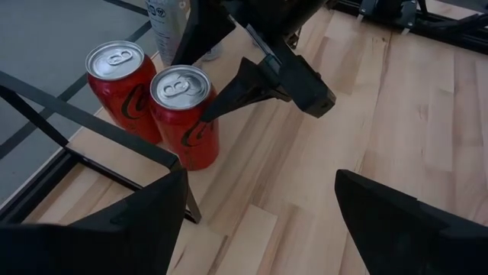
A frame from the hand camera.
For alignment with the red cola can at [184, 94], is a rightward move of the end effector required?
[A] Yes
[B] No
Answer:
B
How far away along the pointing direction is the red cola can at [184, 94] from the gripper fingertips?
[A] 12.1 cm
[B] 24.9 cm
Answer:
A
